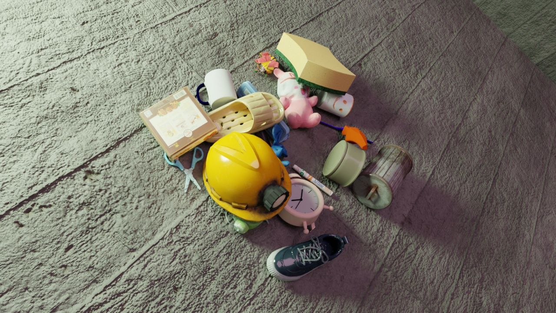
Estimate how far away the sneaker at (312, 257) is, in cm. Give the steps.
Edge pixels: (267, 270), (348, 241)
Real size across the view ~ 22.2 cm
Apparent size = sqrt((348 - 267)**2 + (270 - 241)**2) = 86 px
Focal length ~ 400 px
Distance = focal length * real size / apparent size = 400 * 22.2 / 86 = 103.3 cm
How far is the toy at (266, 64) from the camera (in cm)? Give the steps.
Edge pixels: (255, 62), (279, 62)
Real size across the view ~ 7.8 cm
Apparent size = 279 - 255 = 24 px
Distance = focal length * real size / apparent size = 400 * 7.8 / 24 = 130.0 cm
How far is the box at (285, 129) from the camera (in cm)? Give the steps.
Edge pixels: (240, 85), (286, 139)
Real size across the view ~ 21.8 cm
Apparent size = sqrt((286 - 240)**2 + (139 - 85)**2) = 71 px
Distance = focal length * real size / apparent size = 400 * 21.8 / 71 = 122.8 cm
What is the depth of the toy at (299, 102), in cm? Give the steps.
Edge pixels: (279, 68), (299, 128)
Real size across the view ~ 20.5 cm
Apparent size = sqrt((299 - 279)**2 + (128 - 68)**2) = 63 px
Distance = focal length * real size / apparent size = 400 * 20.5 / 63 = 130.2 cm
